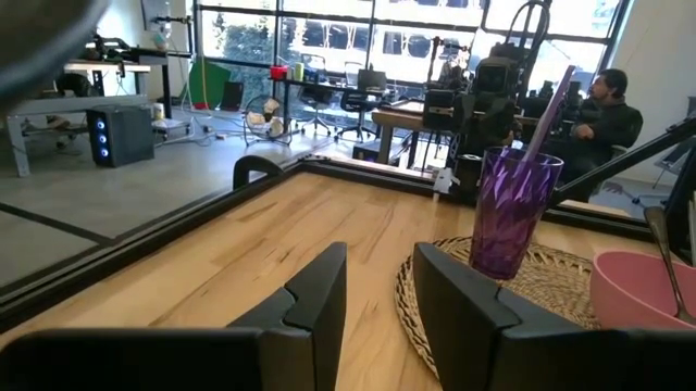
Operator: When you look at this photo, can you tell me which of the two, the point at [243, 97] or the point at [597, 216], is positioned farther away from the camera that took it?
Robot: The farther one is the point at [243, 97].
Operator: How much is the distance from the point at [597, 216] to the point at [152, 160]?
Robot: About 408 centimeters, straight-line.
Operator: Work out how far the point at [644, 251] is from the camera's viewpoint.
Robot: Roughly 61 centimeters from the viewpoint.
